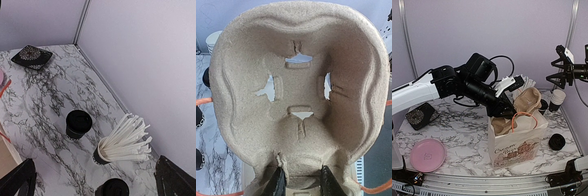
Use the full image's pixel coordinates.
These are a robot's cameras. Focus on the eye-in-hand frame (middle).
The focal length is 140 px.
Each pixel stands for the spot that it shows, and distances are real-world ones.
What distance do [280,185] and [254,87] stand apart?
2.59 inches

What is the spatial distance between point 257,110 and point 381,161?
1.606 feet

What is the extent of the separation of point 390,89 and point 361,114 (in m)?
0.671

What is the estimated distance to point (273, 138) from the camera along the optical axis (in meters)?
0.097

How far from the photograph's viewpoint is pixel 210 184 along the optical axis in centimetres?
30.5

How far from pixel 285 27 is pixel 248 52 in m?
0.028

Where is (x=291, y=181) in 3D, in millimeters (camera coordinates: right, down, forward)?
(-3, 60, 86)

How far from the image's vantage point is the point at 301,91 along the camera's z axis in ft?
0.355

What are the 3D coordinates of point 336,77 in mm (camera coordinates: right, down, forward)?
(30, -14, 94)

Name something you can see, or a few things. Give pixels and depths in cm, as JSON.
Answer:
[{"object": "moulded pulp cup carrier", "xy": [299, 81], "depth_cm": 10.6}]

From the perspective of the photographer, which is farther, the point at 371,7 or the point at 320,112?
the point at 371,7

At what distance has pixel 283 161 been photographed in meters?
0.083

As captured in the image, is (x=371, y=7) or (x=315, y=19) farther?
(x=371, y=7)

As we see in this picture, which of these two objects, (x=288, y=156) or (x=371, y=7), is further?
(x=371, y=7)

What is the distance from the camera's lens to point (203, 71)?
1.727 ft

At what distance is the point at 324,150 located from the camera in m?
0.086

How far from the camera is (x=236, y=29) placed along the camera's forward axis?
6.3 centimetres

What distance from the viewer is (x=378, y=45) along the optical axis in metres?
0.060
